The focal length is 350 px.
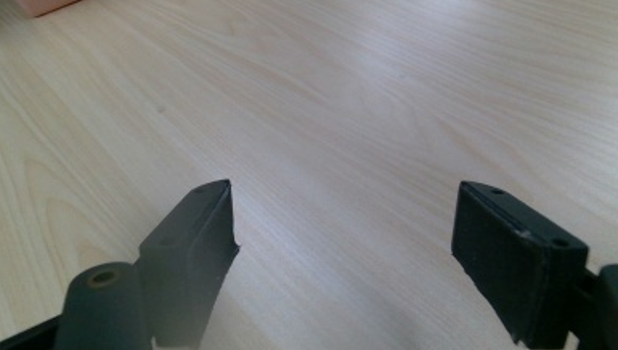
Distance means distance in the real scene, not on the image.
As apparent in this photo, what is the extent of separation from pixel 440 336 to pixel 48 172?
0.225 metres

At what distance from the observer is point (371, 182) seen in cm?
18.4

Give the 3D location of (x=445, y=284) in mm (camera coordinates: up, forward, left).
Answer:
(-47, 148, -59)

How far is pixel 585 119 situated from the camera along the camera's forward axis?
201 mm

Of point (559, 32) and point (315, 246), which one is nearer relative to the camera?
point (315, 246)

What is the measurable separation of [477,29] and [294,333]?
253 mm

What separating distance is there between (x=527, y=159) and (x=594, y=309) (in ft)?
0.472

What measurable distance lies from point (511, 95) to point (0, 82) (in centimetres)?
36.6

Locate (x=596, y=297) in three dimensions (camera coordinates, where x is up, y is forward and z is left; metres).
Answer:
(-0.022, 0.062, -0.052)

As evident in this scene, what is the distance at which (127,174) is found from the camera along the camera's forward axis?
19.9 cm

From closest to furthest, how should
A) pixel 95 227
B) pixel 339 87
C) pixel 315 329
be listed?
pixel 315 329 → pixel 95 227 → pixel 339 87

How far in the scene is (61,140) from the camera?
0.725ft

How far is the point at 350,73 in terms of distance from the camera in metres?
0.242

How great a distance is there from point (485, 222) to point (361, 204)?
0.094 m

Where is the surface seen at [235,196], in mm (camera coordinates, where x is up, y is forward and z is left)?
(-12, 185, 39)

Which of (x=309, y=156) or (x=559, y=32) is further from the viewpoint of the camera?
(x=559, y=32)

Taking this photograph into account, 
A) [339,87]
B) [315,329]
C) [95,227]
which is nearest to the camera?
[315,329]

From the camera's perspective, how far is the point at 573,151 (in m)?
0.188

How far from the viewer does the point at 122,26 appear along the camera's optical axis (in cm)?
30.6

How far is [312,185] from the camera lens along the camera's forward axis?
0.609 feet

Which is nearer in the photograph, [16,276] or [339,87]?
[16,276]

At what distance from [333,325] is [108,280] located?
0.327 feet

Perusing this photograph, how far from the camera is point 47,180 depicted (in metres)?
0.201
